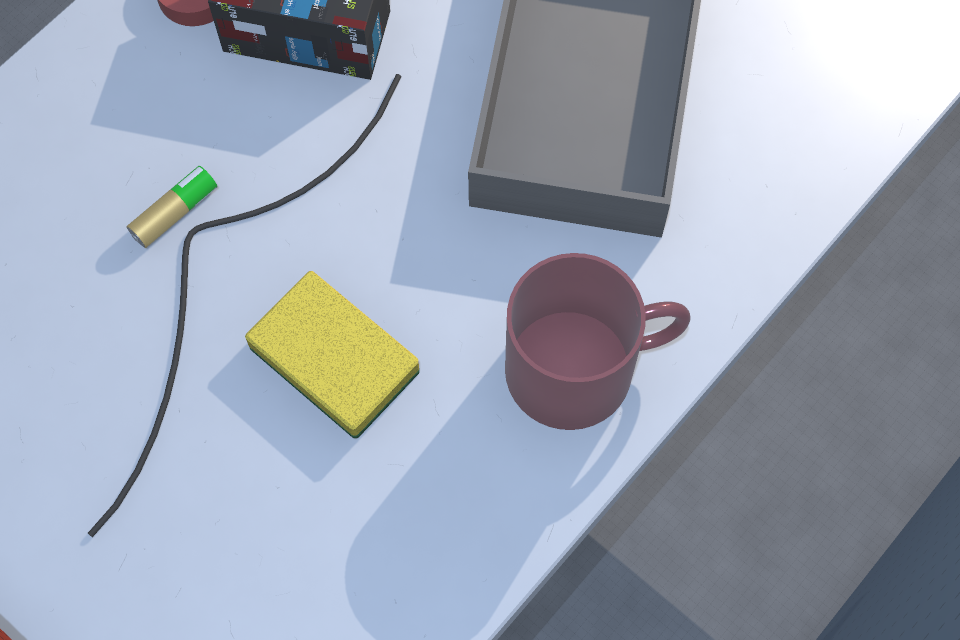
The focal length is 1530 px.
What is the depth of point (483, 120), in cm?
109.5
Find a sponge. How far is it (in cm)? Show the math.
Position in the image: (333, 354)
Opposite edges: (276, 304), (390, 402)
Apparent size = √((390 − 276)² + (402 − 304)²) = 150 px
True size ≈ 10.8 cm
Distance from the camera = focal length × true size / apparent size = 1530 × 10.8 / 150 = 110.2 cm
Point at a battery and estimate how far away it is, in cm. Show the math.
Position in the image: (172, 206)
Opposite edges: (134, 238), (209, 175)
Apparent size = √((209 − 134)² + (238 − 175)²) = 98 px
True size ≈ 7.2 cm
Distance from the camera = focal length × true size / apparent size = 1530 × 7.2 / 98 = 112.4 cm
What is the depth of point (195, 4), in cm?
117.5
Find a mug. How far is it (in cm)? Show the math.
Position in the image: (578, 339)
Opposite edges: (516, 284), (630, 381)
Apparent size = √((630 − 516)² + (381 − 284)²) = 150 px
True size ≈ 10.0 cm
Distance from the camera = focal length × true size / apparent size = 1530 × 10.0 / 150 = 102.0 cm
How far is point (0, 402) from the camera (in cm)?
107.7
